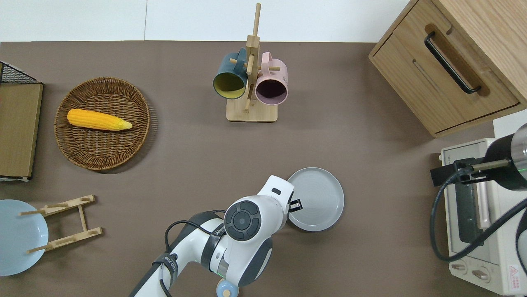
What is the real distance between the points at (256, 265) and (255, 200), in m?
0.120
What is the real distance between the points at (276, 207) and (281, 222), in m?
0.037
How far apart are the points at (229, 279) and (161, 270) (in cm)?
12.9
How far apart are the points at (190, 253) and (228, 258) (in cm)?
8.2
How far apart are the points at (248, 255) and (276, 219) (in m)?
0.088
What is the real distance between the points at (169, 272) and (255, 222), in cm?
17.1
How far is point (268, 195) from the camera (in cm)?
63.9
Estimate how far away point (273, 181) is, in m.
0.654
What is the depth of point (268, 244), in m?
0.548
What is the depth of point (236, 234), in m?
0.499
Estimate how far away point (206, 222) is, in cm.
57.6
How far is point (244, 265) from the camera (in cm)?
52.4
